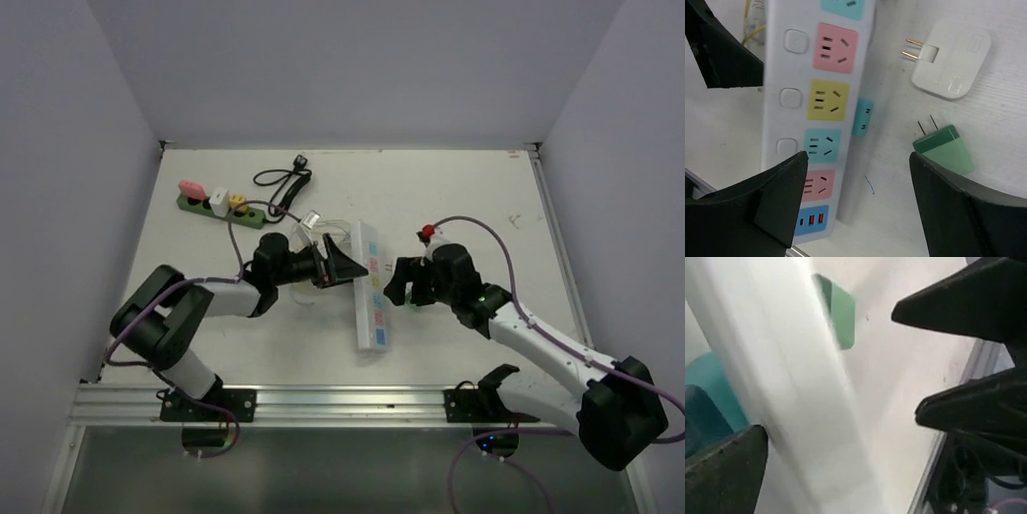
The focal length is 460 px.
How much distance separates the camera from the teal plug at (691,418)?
0.215 meters
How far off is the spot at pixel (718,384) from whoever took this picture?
0.223 meters
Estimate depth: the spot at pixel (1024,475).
0.463 meters
